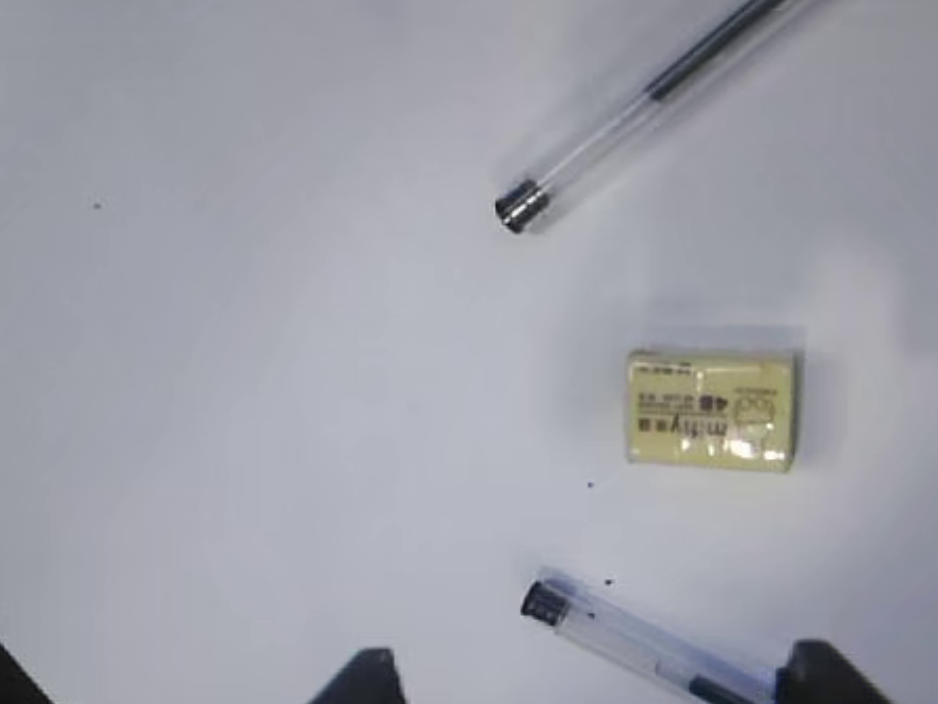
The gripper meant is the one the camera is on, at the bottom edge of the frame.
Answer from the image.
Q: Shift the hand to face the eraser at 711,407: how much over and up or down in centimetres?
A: Right by 2.6 cm / up by 0.1 cm.
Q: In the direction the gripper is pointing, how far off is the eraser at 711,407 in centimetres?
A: 8.2 cm.
